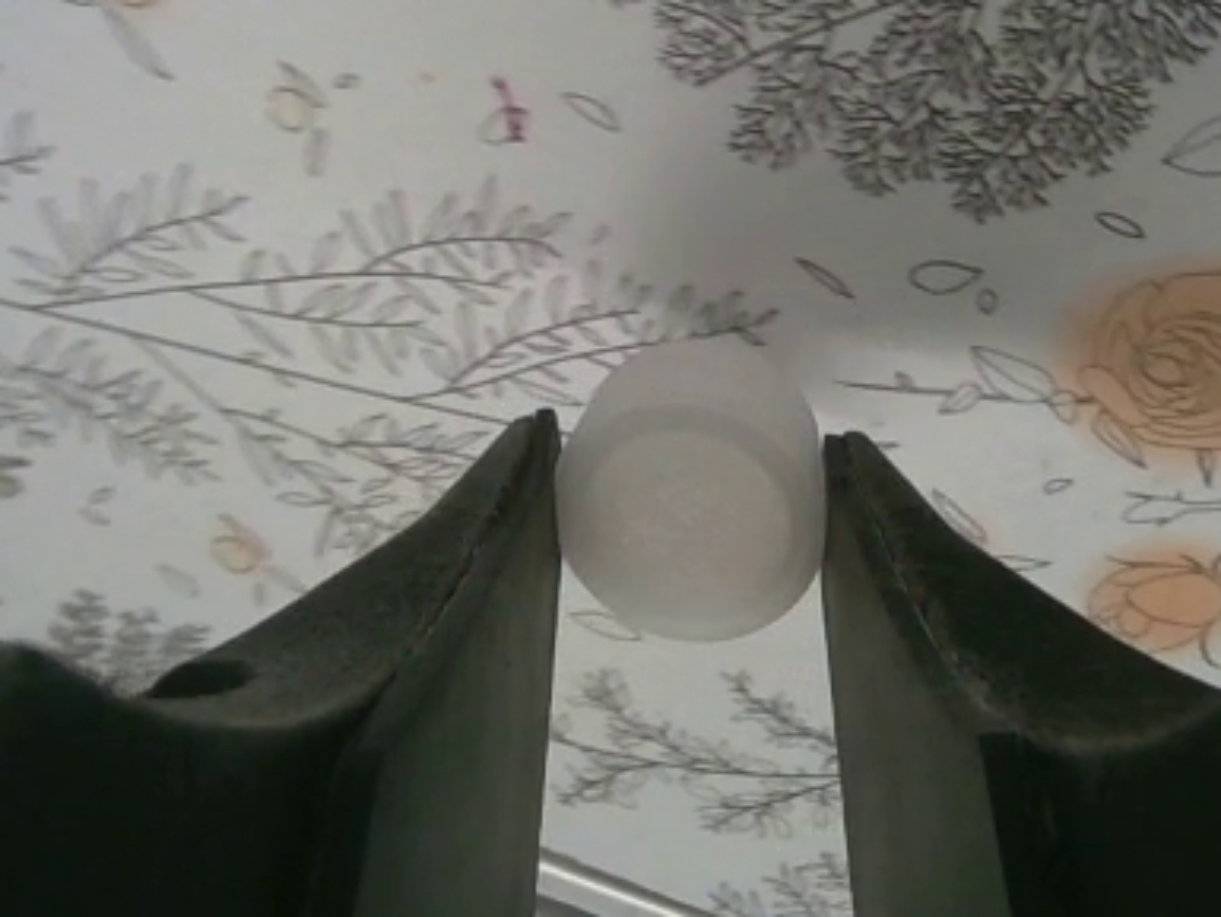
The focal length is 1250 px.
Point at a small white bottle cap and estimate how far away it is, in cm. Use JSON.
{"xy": [689, 487], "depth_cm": 13.6}
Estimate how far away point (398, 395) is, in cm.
18.6
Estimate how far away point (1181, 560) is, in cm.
17.1
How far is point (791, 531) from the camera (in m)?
0.138
